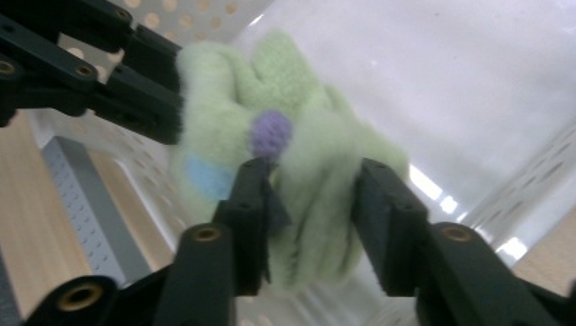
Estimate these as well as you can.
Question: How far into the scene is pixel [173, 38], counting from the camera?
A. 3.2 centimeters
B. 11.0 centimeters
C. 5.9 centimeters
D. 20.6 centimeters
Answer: D. 20.6 centimeters

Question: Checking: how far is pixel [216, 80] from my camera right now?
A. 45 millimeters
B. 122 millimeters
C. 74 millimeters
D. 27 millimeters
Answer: B. 122 millimeters

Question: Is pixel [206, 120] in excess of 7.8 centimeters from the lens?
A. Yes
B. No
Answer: A. Yes

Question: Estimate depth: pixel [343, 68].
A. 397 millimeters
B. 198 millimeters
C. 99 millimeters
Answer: B. 198 millimeters

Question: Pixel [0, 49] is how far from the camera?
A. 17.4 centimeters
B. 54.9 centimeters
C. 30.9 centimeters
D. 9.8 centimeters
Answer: D. 9.8 centimeters

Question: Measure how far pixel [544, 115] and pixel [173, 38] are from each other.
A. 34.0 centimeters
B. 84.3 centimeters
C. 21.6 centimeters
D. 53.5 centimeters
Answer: C. 21.6 centimeters

